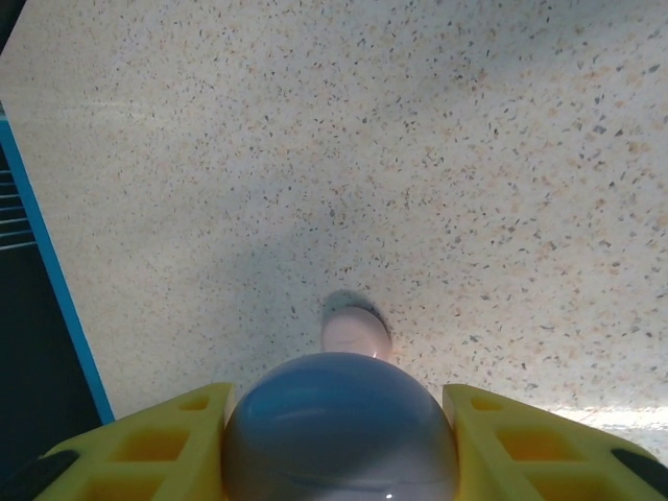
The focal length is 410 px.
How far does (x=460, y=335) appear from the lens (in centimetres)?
24.0

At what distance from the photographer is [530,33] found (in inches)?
7.40

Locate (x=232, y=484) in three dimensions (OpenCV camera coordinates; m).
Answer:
(-0.020, 0.044, 0.077)

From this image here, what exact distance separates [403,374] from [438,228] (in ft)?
0.53

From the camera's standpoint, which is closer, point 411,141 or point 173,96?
point 411,141

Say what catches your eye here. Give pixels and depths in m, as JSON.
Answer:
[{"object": "small pale pink rounded case", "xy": [355, 332], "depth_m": 0.259}]

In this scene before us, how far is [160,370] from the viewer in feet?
1.48

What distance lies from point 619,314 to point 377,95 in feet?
0.56

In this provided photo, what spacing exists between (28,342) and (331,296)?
1.700 ft

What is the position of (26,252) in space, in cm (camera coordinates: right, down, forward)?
(-45.2, -0.4, 59.1)

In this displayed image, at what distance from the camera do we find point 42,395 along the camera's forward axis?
1.850 ft

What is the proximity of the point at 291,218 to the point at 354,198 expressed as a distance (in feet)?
0.18

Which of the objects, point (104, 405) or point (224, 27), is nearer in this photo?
point (224, 27)

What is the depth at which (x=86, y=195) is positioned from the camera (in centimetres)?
46.5

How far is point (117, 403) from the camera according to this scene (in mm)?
537

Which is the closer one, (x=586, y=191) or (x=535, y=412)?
(x=535, y=412)

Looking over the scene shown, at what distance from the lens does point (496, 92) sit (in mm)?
202

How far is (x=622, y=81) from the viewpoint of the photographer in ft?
0.57
